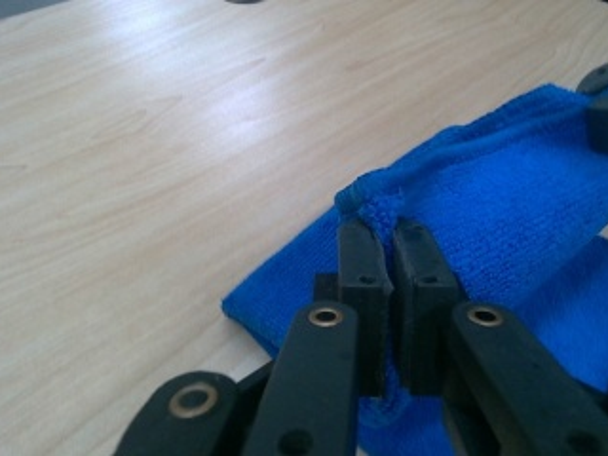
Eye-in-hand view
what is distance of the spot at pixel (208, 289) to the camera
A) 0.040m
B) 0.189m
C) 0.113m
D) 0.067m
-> B
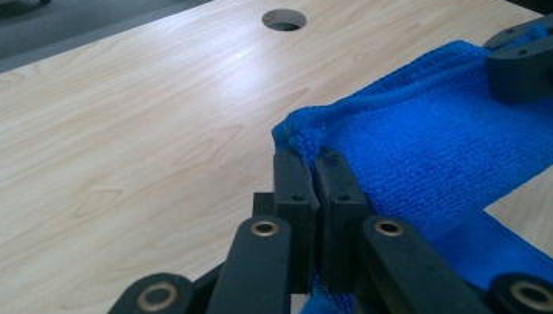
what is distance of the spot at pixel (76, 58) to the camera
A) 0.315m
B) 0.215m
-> A
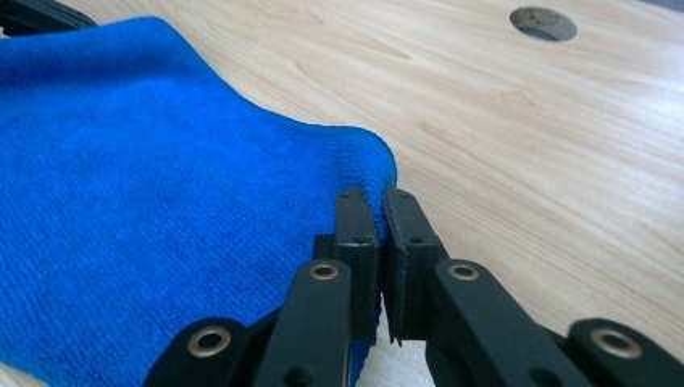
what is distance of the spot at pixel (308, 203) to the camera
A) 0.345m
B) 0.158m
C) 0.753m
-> B
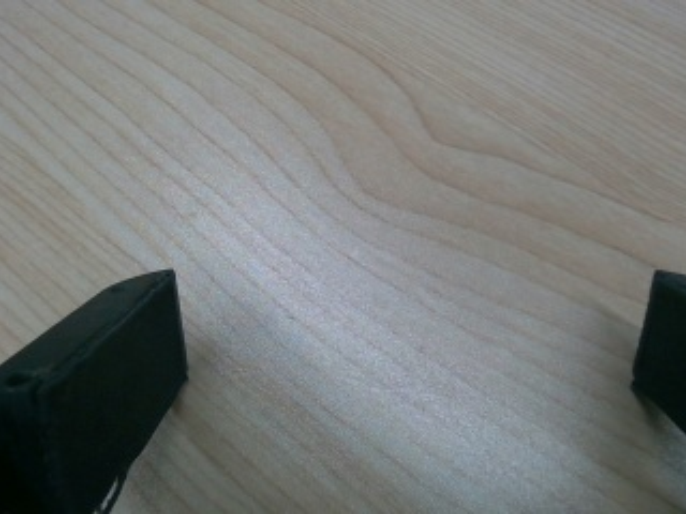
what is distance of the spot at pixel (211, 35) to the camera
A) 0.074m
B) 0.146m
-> B
